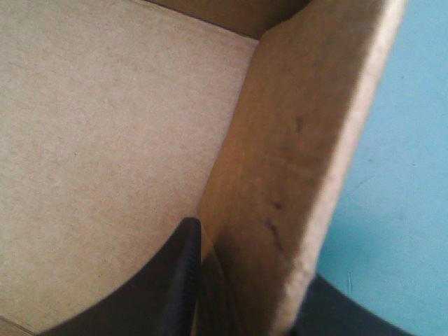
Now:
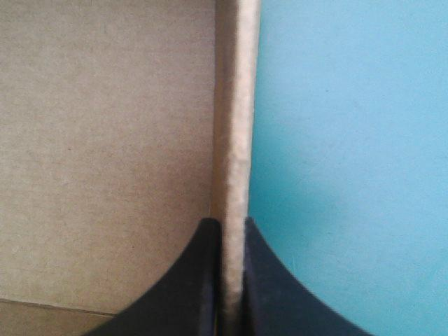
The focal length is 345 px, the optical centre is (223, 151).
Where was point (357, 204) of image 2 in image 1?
[430, 214]
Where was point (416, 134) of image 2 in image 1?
out of view
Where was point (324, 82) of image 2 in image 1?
[399, 60]
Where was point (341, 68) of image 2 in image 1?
[422, 45]
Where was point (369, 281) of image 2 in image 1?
[438, 311]
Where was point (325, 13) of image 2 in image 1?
out of view
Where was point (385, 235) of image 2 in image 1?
out of view
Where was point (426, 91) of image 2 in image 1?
out of view
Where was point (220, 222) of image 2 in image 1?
on the gripper
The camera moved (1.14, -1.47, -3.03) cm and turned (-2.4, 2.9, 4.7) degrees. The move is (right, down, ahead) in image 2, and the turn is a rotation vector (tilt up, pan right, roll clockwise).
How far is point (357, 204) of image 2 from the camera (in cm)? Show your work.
Match in image 1: (430, 214)
Lens distortion: small
Without the rotation = (430, 214) rotated by (2.4, -2.9, -4.7) degrees = (410, 182)
Parallax in x = 410 - 357 = 53 px
Pixels from centre = 410 - 223 = 187 px
Depth = (focal length * move right - pixels from centre * move ahead) / parallax = (345 * 1.14 - 187 * (-3.03)) / 53 = (393.3 - (-566.61)) / 53 = 959.91 / 53 = 18.1 cm
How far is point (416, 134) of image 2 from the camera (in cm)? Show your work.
Match in image 1: out of view, so can't triangulate
Estimated depth: about 17.9 cm
